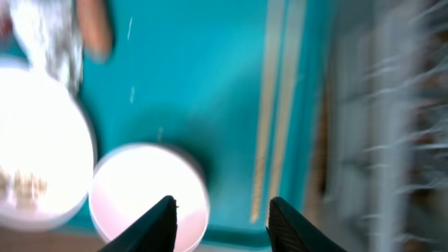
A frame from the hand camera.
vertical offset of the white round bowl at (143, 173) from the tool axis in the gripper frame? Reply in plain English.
The up/down move of the end effector in its own frame that lines it up with the white round bowl at (143, 173) is 8.1 cm down.
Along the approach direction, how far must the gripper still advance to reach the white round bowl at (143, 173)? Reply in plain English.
That'd be 13.2 cm.
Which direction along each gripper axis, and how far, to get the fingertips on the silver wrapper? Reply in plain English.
I'd say 16.2 cm left, 6.2 cm up and 15.1 cm forward.
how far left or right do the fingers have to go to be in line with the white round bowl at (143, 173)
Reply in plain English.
8.6 cm left, roughly.
